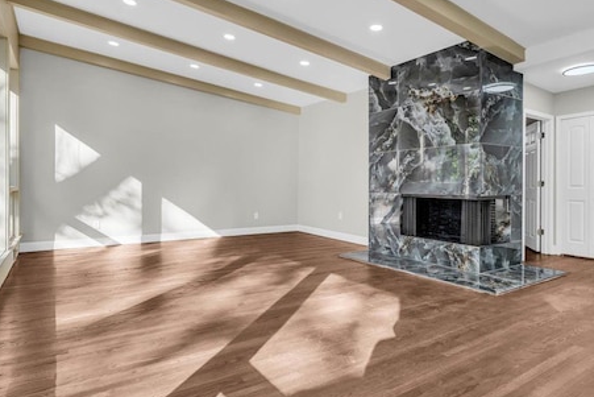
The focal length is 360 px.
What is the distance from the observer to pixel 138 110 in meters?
6.54

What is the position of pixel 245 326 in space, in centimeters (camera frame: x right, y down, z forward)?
(-38, 94, 274)

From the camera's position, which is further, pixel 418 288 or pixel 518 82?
pixel 518 82

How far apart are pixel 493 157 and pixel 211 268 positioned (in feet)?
12.5

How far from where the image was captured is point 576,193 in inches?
210

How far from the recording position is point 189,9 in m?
4.19

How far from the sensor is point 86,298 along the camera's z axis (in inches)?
135

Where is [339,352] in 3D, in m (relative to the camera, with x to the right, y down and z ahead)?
(0.27, 0.96, 2.29)

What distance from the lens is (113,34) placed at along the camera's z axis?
4784 mm

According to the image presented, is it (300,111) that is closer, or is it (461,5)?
(461,5)

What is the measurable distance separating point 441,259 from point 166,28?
4705 millimetres

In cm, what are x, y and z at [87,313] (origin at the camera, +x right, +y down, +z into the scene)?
(-169, 92, 303)

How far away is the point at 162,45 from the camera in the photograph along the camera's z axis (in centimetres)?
511

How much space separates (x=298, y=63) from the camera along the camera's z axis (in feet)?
18.3

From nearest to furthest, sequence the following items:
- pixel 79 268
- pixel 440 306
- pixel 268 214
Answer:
pixel 440 306 → pixel 79 268 → pixel 268 214

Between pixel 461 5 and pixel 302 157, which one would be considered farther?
pixel 302 157

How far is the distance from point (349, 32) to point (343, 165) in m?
3.02

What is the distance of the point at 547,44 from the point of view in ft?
14.0

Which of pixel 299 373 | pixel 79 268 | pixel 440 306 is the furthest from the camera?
pixel 79 268

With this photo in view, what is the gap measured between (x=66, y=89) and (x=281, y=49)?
3581 mm

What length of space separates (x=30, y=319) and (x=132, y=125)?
428 centimetres

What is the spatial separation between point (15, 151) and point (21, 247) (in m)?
1.45

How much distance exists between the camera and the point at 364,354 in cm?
227
